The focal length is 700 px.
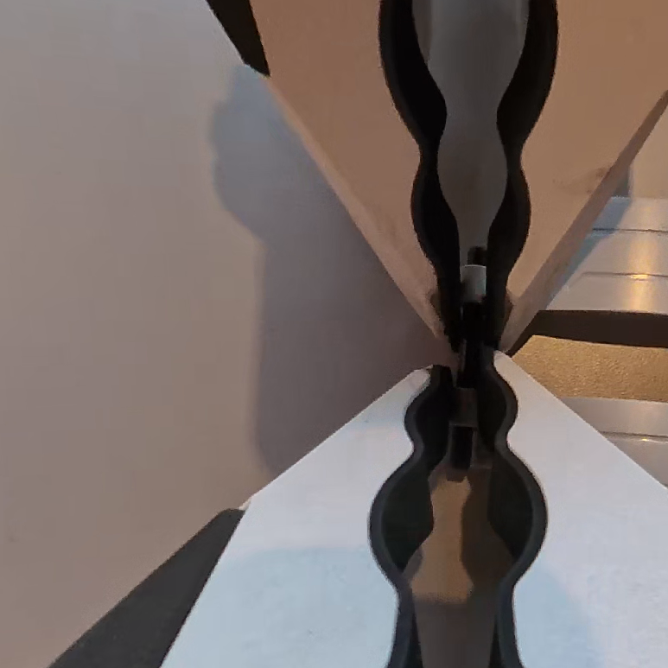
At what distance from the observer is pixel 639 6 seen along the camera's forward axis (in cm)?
9.7

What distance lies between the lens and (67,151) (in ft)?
0.610

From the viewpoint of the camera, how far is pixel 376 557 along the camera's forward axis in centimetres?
8.5

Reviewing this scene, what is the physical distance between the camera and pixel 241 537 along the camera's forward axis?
0.092m

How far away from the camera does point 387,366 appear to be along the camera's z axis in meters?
0.159

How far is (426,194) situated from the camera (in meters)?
0.126
